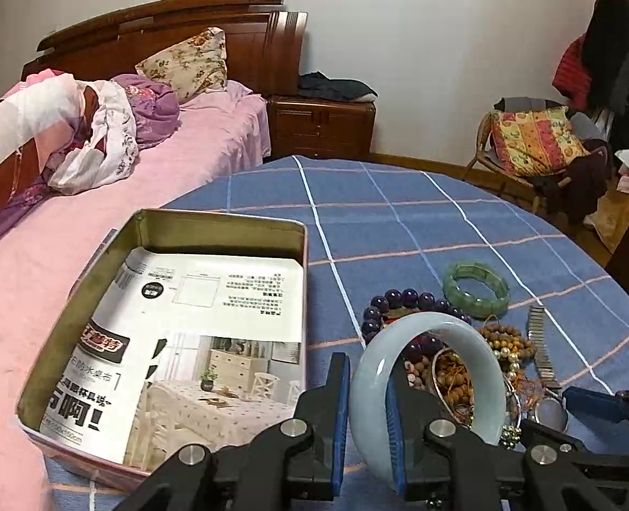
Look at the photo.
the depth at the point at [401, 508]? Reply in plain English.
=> Around 13 centimeters.
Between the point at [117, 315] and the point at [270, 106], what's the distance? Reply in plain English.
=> Roughly 154 centimeters.
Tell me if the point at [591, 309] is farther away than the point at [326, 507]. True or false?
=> true
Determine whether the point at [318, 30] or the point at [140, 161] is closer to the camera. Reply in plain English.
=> That would be the point at [140, 161].
